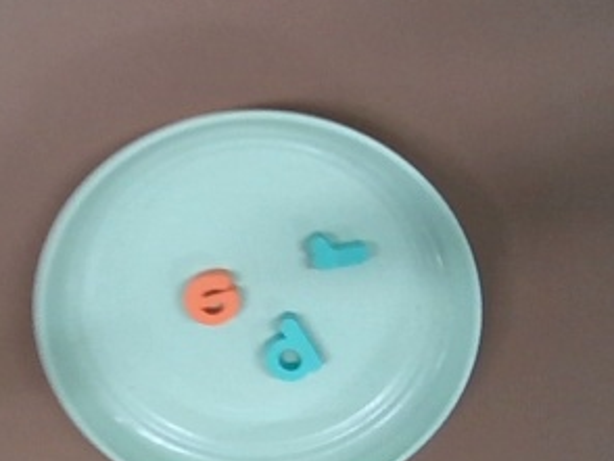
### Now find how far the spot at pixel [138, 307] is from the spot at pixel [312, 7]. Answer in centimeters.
15.6

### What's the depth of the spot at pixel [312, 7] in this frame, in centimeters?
33.9

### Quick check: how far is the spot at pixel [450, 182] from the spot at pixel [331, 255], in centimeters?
6.1

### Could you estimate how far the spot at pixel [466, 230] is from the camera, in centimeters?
37.7

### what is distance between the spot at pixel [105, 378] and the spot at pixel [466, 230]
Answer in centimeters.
18.3

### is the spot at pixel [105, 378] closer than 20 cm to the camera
No.

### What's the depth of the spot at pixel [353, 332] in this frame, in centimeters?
38.5

